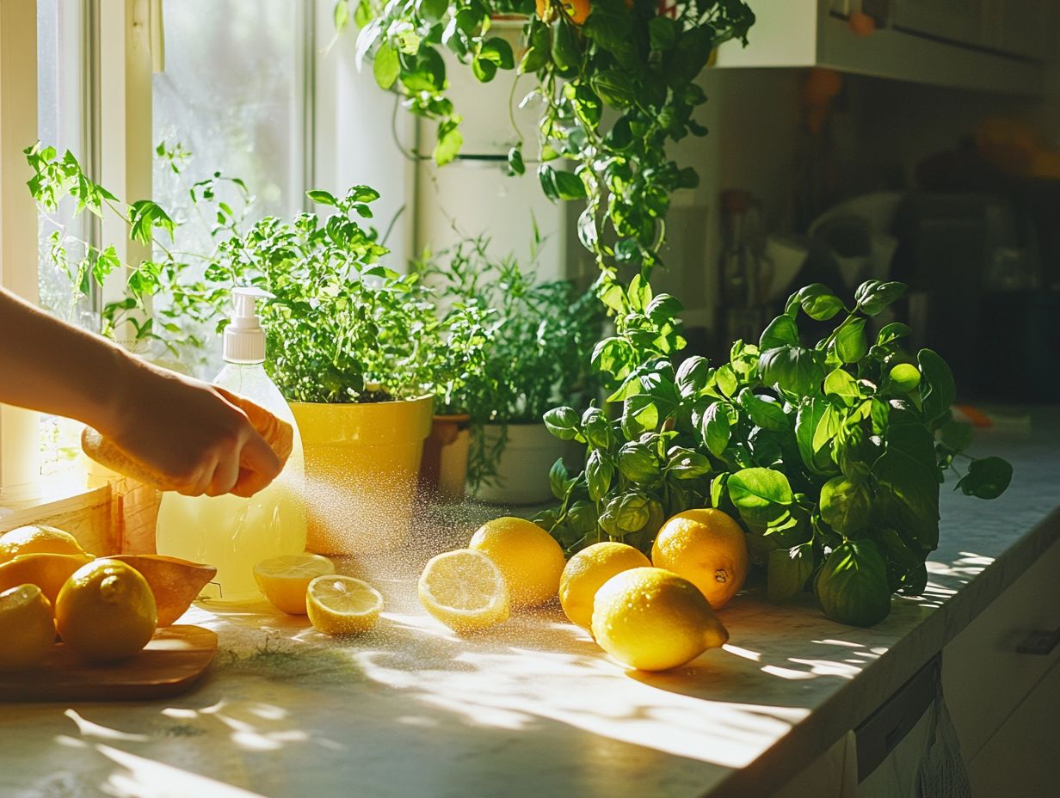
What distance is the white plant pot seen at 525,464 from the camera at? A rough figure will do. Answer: 1.7 m
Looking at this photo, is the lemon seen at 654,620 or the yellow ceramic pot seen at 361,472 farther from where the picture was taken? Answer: the yellow ceramic pot
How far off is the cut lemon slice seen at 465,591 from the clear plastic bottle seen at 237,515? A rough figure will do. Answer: 0.2 m
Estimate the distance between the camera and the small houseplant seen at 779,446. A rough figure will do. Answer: 1.4 m
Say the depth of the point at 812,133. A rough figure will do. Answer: 2.1 m
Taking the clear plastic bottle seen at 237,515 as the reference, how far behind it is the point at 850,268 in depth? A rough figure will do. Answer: 0.8 m
